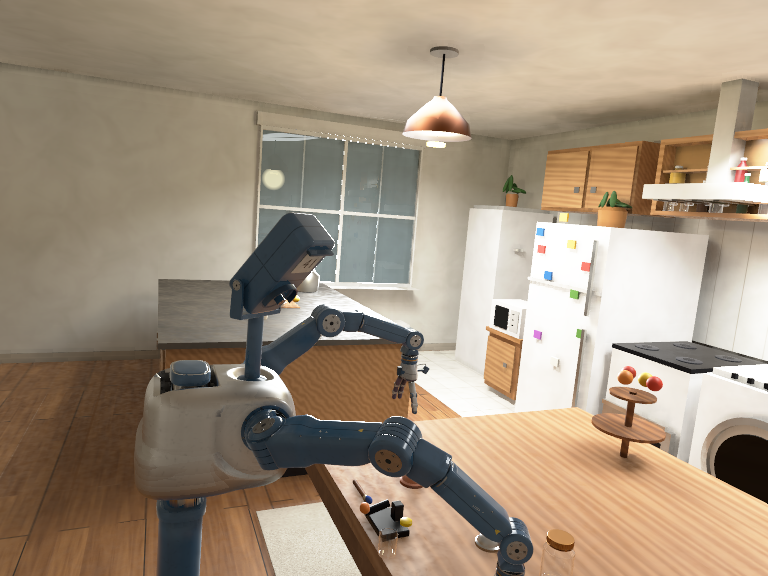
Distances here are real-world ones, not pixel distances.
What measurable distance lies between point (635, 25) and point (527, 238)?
10.419 feet

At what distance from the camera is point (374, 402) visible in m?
3.46

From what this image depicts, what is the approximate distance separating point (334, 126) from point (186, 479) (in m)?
5.00

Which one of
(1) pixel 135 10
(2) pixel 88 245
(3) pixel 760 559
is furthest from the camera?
(2) pixel 88 245

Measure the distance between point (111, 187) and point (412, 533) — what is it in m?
4.78

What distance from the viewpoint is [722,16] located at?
249.3cm

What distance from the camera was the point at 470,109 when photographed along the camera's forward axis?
16.643 feet

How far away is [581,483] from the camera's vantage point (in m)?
1.96

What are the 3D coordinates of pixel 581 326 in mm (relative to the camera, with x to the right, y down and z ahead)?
(1473, 287, 4004)

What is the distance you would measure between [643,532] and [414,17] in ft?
8.36

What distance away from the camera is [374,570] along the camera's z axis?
149.0 cm

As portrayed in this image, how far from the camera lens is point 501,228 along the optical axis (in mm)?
5605

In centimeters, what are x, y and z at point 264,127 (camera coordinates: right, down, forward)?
(-122.5, -164.6, 550.7)

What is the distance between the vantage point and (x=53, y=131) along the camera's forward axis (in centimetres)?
489.5

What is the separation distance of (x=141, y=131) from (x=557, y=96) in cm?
382.1

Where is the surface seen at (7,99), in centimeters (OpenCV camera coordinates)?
(-331.4, -165.9, 472.8)

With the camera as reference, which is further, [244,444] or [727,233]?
[727,233]

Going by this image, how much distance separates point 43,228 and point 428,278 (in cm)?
407.6

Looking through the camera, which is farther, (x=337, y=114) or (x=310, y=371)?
(x=337, y=114)

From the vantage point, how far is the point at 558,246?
167.33 inches

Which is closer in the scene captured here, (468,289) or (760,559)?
(760,559)

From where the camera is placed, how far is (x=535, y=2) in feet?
8.22

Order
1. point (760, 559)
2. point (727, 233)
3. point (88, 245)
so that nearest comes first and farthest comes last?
point (760, 559) < point (727, 233) < point (88, 245)
